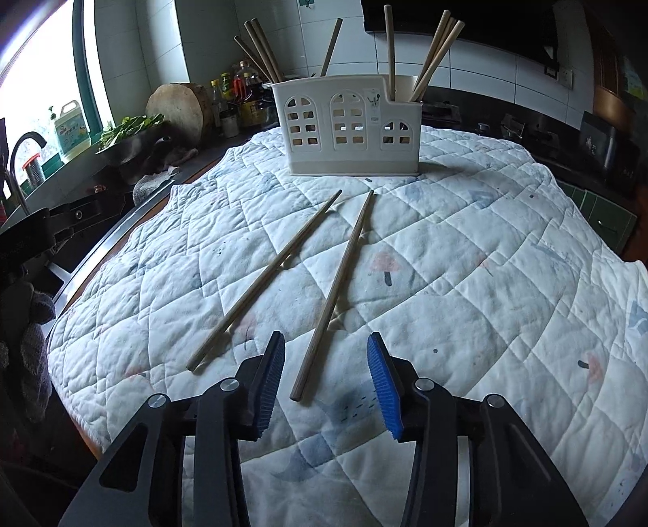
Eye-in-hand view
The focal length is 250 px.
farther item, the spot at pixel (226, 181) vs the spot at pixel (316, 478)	spot at pixel (226, 181)
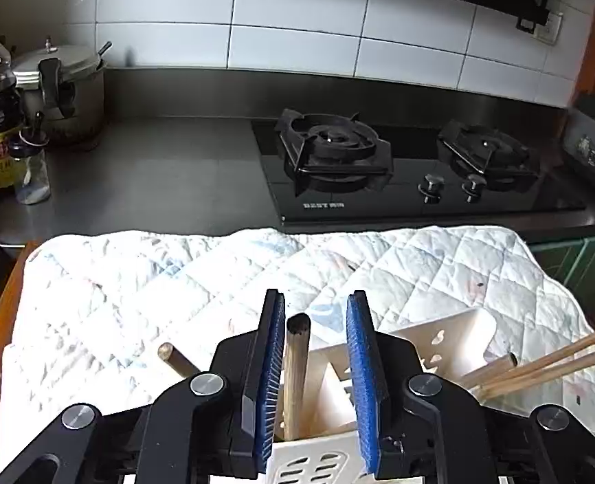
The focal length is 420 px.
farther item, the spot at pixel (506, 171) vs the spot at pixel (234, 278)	spot at pixel (506, 171)
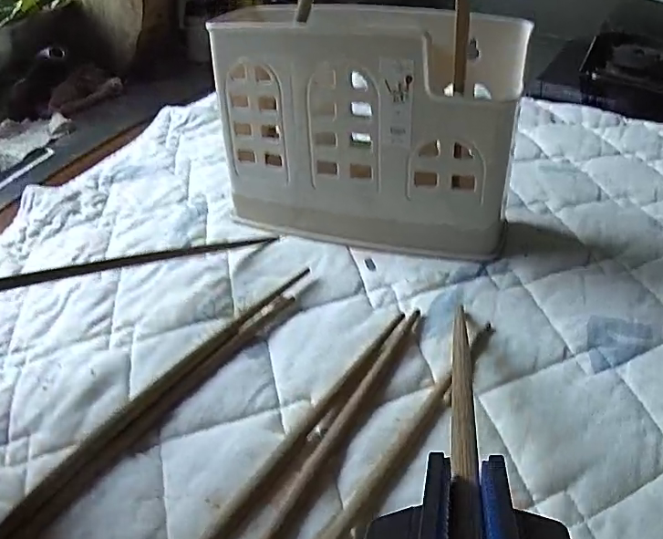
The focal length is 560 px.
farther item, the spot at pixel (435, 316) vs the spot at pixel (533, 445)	spot at pixel (435, 316)
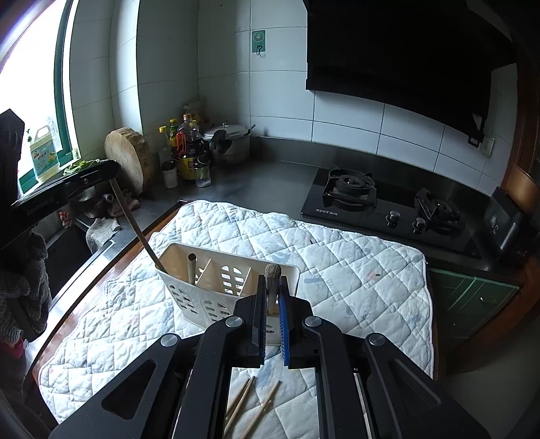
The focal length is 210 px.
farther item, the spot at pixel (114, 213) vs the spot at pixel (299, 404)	spot at pixel (114, 213)
